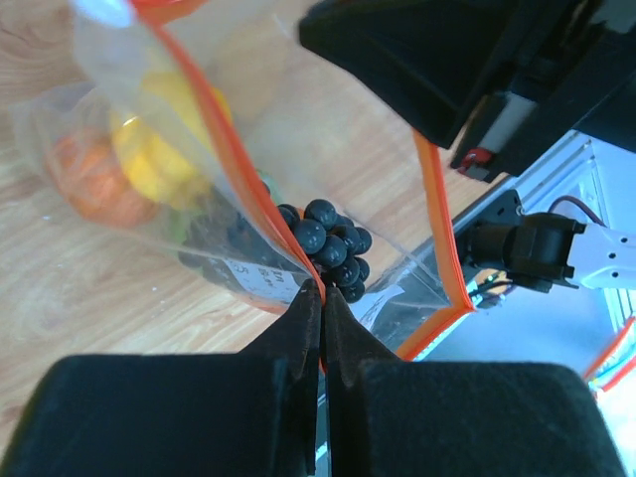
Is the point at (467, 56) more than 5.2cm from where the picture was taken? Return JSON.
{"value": true}
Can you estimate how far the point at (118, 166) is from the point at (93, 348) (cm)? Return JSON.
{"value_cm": 16.0}
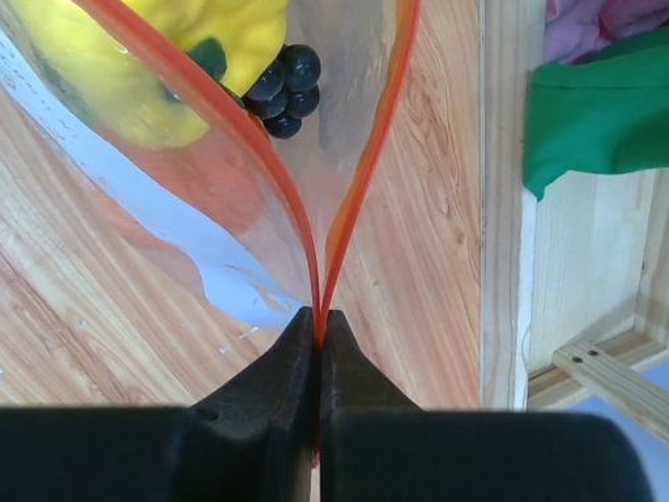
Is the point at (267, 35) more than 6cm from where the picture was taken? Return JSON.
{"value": true}
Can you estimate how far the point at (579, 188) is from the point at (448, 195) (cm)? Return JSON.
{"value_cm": 14.9}
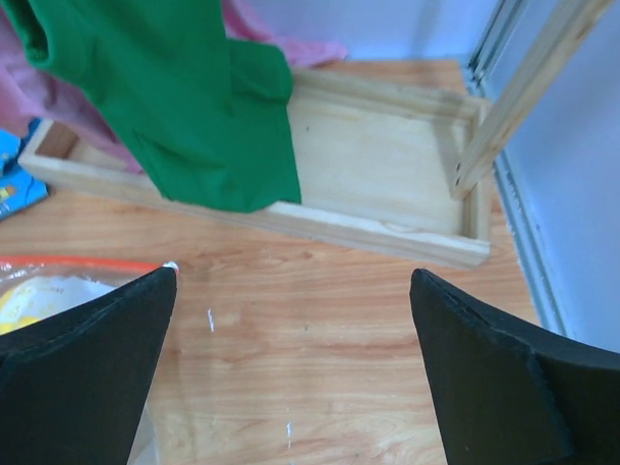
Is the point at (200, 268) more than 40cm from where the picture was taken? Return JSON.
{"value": true}
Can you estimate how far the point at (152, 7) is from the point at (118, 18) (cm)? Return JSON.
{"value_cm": 4.4}
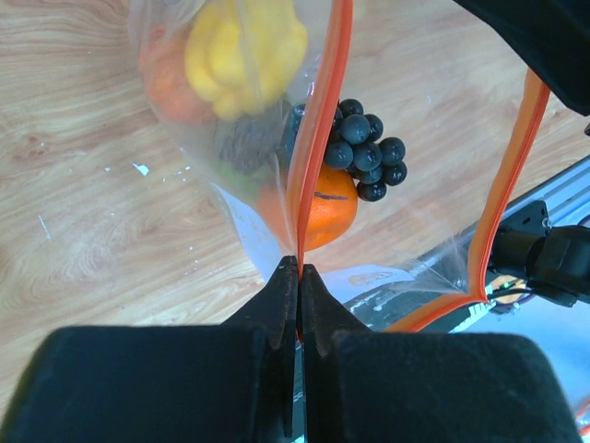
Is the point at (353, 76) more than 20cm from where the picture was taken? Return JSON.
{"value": true}
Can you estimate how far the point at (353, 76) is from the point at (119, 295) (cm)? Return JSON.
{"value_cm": 32.5}
